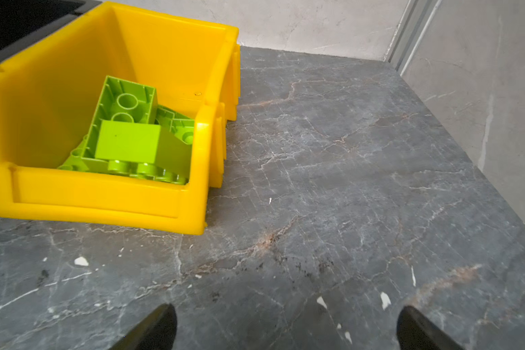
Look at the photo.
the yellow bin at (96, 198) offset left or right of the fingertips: 11.3 cm to the left
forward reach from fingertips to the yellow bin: 5.8 cm
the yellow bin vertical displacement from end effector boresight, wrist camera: 2.0 cm up
